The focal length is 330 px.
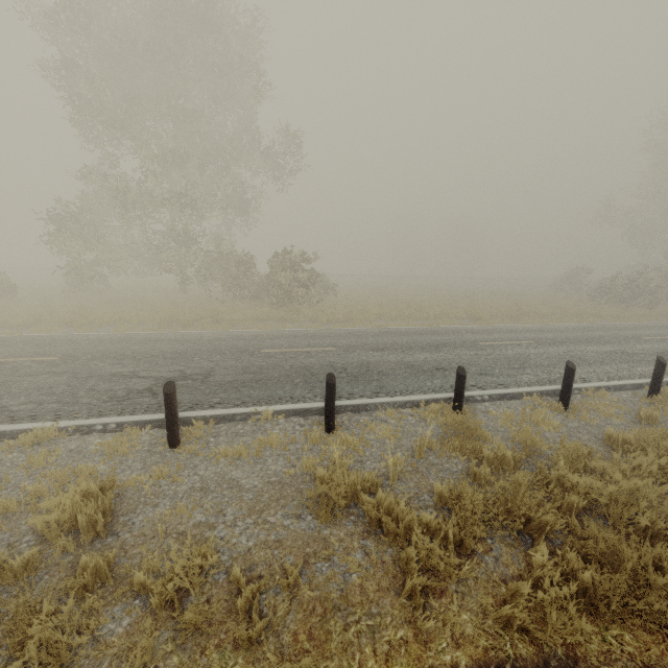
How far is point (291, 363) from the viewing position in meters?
8.84

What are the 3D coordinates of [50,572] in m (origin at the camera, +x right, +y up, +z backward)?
(-2.73, -2.30, -3.21)

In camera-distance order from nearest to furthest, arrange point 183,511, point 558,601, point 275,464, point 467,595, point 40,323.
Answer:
point 558,601 < point 467,595 < point 183,511 < point 275,464 < point 40,323

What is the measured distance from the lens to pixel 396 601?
124 inches

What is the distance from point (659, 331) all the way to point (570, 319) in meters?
4.34

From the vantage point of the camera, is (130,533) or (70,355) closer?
(130,533)

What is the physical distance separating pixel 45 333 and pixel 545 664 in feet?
52.6

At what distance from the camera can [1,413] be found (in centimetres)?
587

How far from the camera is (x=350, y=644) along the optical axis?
9.28 feet

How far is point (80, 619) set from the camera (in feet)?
8.85

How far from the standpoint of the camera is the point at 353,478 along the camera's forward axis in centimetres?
413

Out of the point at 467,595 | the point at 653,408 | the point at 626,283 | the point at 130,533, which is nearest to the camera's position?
the point at 467,595

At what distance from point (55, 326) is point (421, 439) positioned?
587 inches

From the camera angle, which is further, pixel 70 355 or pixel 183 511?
pixel 70 355

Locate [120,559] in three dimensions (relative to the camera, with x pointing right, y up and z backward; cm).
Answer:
(-215, -228, -337)

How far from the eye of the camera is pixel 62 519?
138 inches

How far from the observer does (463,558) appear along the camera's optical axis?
140 inches

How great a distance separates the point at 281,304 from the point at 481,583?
16.7 metres

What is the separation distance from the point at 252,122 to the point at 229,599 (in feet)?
85.1

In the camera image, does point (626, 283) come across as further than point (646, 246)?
No

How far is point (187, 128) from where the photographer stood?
1875 centimetres

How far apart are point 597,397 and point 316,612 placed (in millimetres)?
7880

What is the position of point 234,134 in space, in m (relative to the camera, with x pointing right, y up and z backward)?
(-6.39, 12.81, -21.41)
